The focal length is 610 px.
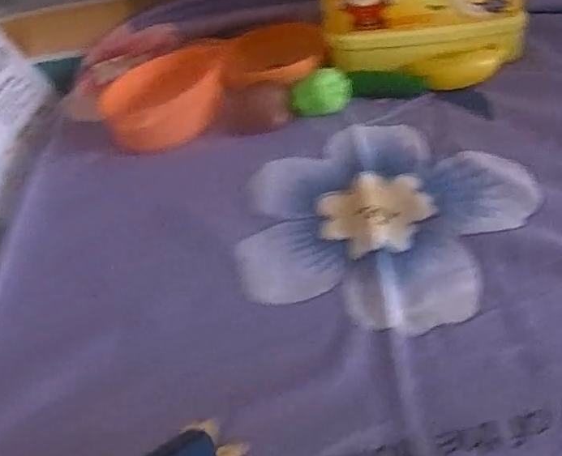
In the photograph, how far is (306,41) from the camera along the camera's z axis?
18.64 inches

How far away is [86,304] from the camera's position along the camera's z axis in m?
0.34

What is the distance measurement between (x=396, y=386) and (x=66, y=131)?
36.7cm

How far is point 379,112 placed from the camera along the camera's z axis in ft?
1.34

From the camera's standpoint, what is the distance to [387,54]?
1.384ft

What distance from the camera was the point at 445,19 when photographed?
1.310 ft

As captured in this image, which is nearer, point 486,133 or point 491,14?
point 486,133

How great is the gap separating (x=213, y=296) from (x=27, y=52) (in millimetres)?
447

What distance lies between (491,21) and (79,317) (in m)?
0.34

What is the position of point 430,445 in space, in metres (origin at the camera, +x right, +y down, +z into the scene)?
(0.057, 0.086, 0.221)

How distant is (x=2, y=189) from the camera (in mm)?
485

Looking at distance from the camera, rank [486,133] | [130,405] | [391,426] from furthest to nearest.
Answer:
[486,133] → [130,405] → [391,426]

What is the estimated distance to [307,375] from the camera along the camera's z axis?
0.26m

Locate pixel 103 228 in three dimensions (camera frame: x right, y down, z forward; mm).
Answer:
(-117, -2, 382)

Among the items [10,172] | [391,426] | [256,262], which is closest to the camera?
[391,426]

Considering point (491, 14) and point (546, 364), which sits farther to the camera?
point (491, 14)

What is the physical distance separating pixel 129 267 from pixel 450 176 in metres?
0.20

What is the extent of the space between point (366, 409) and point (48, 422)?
6.42 inches

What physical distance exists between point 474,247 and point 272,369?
0.12 metres

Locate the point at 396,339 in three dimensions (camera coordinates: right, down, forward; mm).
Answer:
(52, 50, 265)

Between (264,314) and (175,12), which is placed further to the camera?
(175,12)

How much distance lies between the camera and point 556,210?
0.30m

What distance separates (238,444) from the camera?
0.807 ft
